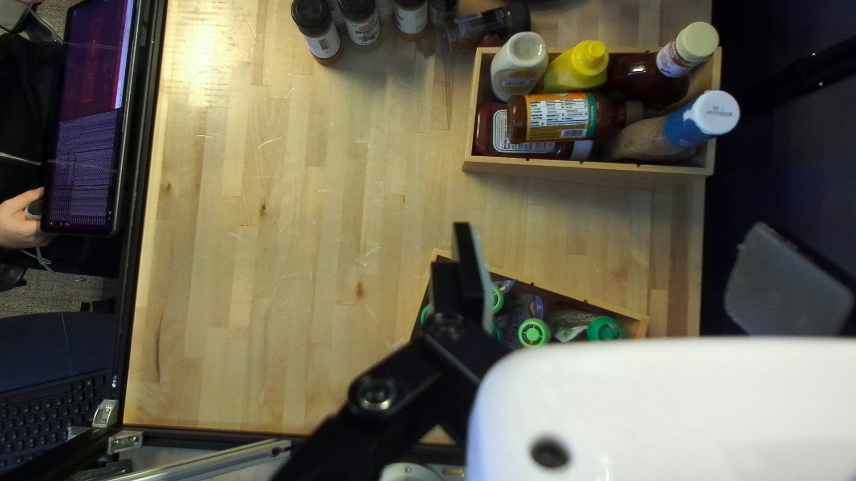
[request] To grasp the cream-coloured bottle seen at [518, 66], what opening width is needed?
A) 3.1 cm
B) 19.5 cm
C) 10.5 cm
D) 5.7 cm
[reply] D
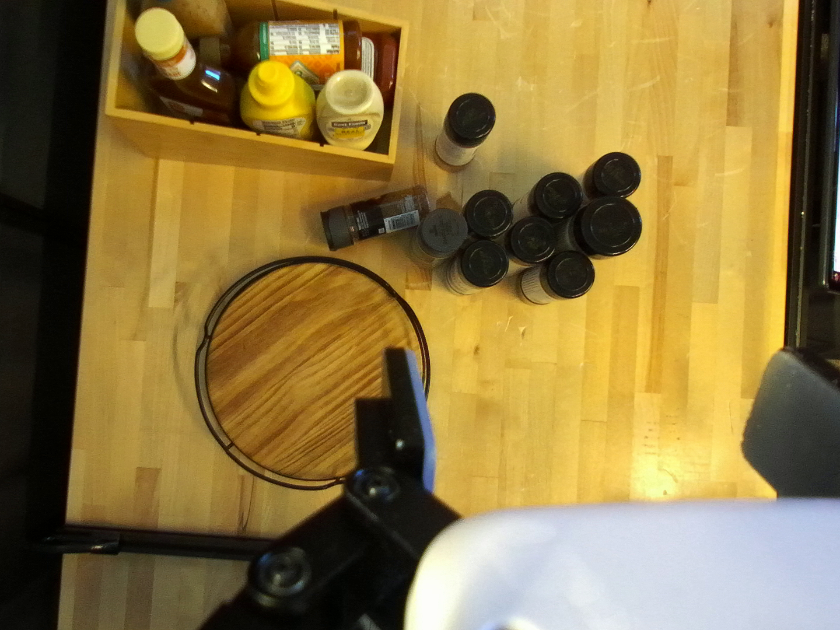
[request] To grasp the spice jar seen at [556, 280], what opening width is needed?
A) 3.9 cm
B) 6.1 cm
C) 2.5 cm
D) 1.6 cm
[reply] A
